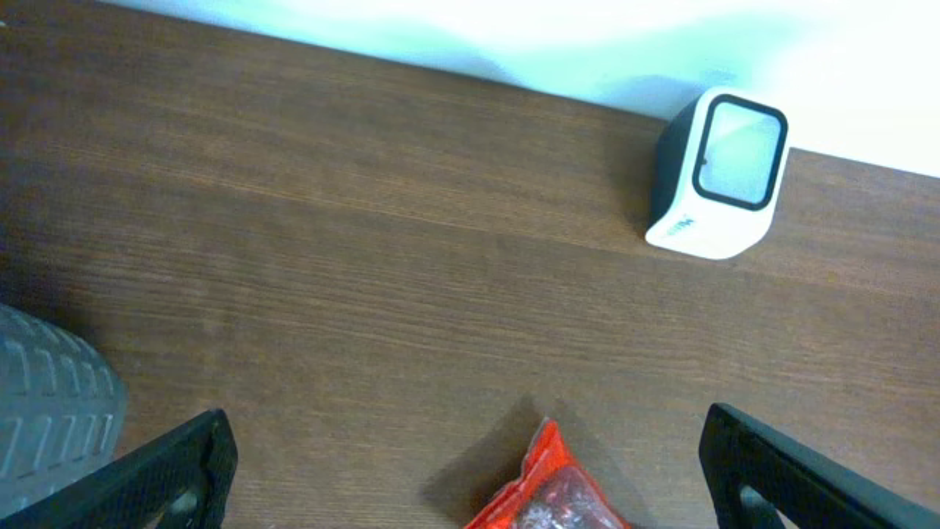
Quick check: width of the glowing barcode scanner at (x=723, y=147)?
roughly 10.1 cm
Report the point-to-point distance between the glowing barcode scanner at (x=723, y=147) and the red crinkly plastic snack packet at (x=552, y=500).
roughly 30.2 cm
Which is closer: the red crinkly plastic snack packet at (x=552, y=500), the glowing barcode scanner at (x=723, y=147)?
the red crinkly plastic snack packet
